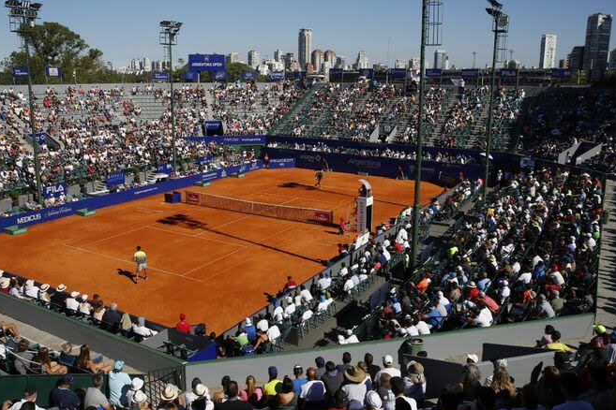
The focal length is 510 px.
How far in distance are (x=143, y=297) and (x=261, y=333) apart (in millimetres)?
8249

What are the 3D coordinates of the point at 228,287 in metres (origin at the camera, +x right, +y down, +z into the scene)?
(-3.48, 3.61, 22.29)

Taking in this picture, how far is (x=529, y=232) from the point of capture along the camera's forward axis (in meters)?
20.3

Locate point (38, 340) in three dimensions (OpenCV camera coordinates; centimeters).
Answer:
(-831, 418, 1563)

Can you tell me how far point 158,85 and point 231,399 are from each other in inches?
2395

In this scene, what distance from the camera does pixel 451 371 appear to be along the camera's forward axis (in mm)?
9429

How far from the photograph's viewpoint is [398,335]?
43.5 ft

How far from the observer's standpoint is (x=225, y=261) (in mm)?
25599

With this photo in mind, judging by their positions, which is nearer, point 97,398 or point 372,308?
point 97,398

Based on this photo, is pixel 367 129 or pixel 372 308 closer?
pixel 372 308

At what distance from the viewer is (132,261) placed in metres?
25.7

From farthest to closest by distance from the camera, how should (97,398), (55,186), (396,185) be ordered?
1. (396,185)
2. (55,186)
3. (97,398)

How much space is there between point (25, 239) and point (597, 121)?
1777 inches

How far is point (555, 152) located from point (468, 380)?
126 feet

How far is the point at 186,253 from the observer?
88.5 ft

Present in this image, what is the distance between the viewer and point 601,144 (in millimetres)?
38644

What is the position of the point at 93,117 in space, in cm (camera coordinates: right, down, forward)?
(-2219, -906, 5202)

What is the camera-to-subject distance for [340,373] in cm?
903

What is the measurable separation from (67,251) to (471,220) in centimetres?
2169

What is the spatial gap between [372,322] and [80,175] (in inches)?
1314

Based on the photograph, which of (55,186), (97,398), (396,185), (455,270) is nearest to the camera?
(97,398)

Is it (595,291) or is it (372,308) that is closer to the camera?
(595,291)

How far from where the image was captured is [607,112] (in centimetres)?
4556
